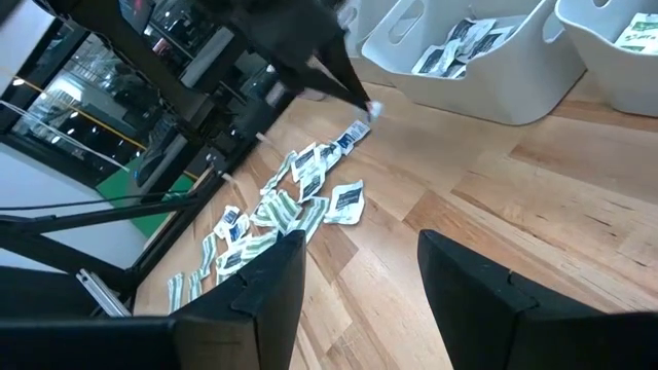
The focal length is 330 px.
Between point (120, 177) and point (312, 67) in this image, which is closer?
point (312, 67)

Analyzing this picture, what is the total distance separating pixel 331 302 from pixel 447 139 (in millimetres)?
186

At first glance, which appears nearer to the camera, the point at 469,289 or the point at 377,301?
the point at 469,289

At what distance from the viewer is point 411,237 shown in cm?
27.7

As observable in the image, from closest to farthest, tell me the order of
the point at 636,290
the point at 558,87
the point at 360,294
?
1. the point at 636,290
2. the point at 558,87
3. the point at 360,294

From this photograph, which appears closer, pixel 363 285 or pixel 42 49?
pixel 363 285

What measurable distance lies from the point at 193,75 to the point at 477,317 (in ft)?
3.69

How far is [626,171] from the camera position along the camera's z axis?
195 mm

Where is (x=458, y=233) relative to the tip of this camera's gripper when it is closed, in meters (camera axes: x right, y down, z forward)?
(0.083, 0.018, 0.141)

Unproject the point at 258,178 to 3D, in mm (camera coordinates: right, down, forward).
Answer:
(-132, -12, 578)

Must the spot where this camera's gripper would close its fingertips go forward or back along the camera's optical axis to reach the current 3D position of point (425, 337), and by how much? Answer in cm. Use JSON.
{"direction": "forward", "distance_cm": 11.3}

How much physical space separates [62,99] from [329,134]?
3.83m

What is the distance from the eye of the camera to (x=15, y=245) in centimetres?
57.9

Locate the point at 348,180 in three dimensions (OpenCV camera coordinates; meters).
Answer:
(0.016, -0.006, 0.389)

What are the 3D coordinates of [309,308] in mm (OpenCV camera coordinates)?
(-23, 116, 312)

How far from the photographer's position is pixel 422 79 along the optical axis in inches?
12.15

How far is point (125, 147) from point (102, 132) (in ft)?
0.84

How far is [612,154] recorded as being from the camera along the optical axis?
205 mm

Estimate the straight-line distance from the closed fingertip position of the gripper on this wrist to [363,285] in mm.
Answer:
188

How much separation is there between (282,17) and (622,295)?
25.9 centimetres

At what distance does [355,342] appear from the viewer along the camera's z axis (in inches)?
10.12

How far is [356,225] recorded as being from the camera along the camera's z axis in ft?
1.10

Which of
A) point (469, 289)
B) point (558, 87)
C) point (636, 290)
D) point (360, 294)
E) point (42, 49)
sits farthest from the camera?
point (42, 49)

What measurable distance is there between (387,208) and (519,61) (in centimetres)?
16.1

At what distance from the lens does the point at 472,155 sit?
28.3 centimetres

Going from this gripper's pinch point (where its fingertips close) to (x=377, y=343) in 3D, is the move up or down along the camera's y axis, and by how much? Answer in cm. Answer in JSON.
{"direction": "down", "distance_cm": 9.8}

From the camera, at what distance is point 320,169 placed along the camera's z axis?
44.0 cm
